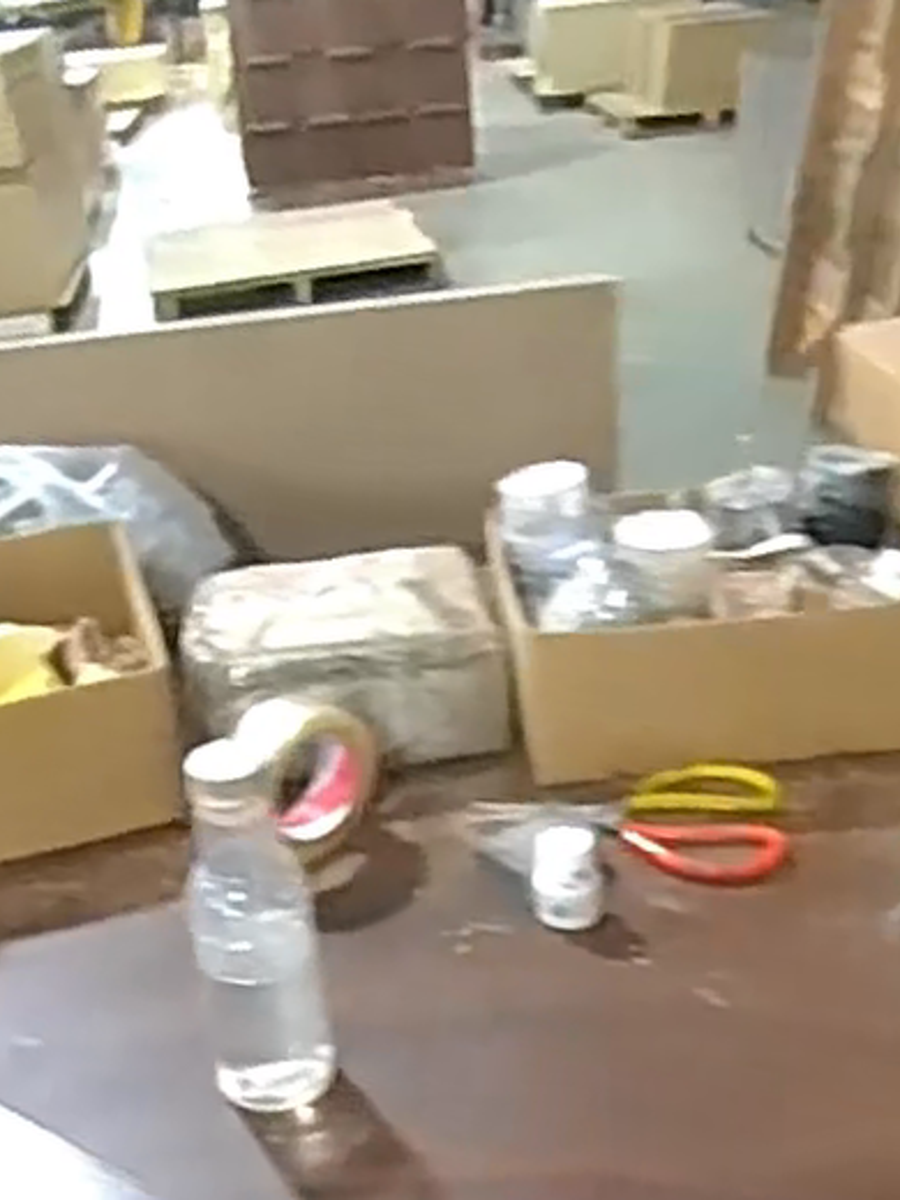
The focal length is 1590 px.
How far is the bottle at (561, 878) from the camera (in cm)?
99.9
